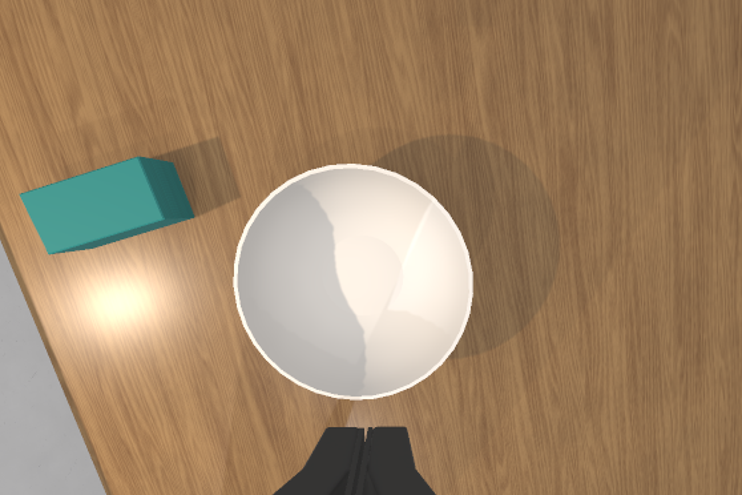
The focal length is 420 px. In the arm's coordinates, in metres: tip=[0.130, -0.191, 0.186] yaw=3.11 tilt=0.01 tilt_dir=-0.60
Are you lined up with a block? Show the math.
Block: pixel (108, 205)
Spot straight below the gripper: (398, 276)
Error right in the picture ≈ -0.222 m
Error up in the picture ≈ 0.065 m
Picture right, in the arm's axes = (cos(yaw), sin(yaw)) = (cos(3.11), sin(3.11)) = (-1.000, 0.032)
Picture up, in the arm's axes = (-sin(yaw), cos(yaw)) = (-0.032, -1.000)
Move = error right × picture right + error up × picture up = -0.222 × (-1.000, 0.032) + 0.065 × (-0.032, -1.000) = (0.220, -0.072) m
Target = tip + move = (0.130, -0.191) + (0.220, -0.072) = (0.350, -0.263) m
Length of the move = √(0.220² + (-0.072)²) = 0.231 m
Lined up (within 0.02 m)? 0.231 ≥ 0.02, so no
